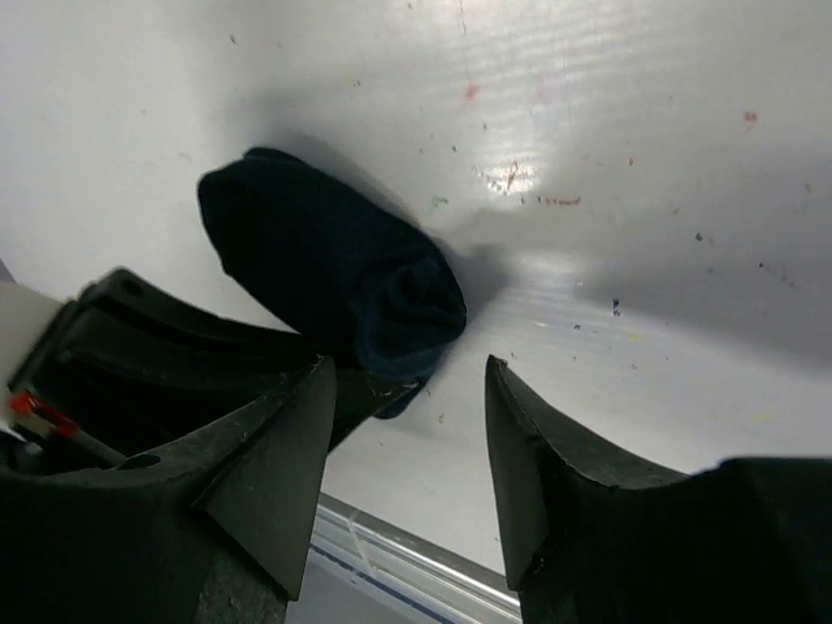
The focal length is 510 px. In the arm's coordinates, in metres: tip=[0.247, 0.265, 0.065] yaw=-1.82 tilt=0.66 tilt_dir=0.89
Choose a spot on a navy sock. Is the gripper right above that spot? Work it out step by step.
Navy sock: at (347, 273)
Spot straight below the gripper: (496, 291)
Error right in the picture ~ -0.056 m
Error up in the picture ~ -0.003 m
Picture right, in the arm's axes = (cos(yaw), sin(yaw)) = (cos(-1.82), sin(-1.82)) = (-0.247, -0.969)
Picture up, in the arm's axes = (-sin(yaw), cos(yaw)) = (0.969, -0.247)
Move = error right * picture right + error up * picture up = -0.056 * (-0.247, -0.969) + (-0.003) * (0.969, -0.247) = (0.011, 0.055) m
Target = tip + move = (0.247, 0.265) + (0.011, 0.055) = (0.258, 0.320) m
Length of the move = sqrt(0.011**2 + 0.055**2) = 0.056 m
Lined up (within 0.02 m)? 0.056 >= 0.02, so no
